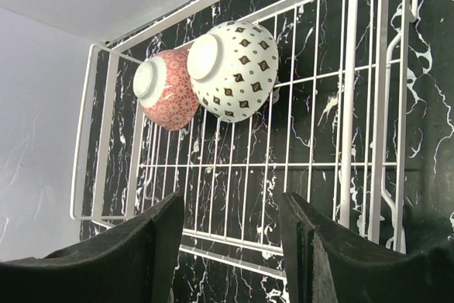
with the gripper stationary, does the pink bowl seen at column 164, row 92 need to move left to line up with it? no
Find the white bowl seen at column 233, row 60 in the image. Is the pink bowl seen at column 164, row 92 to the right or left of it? left
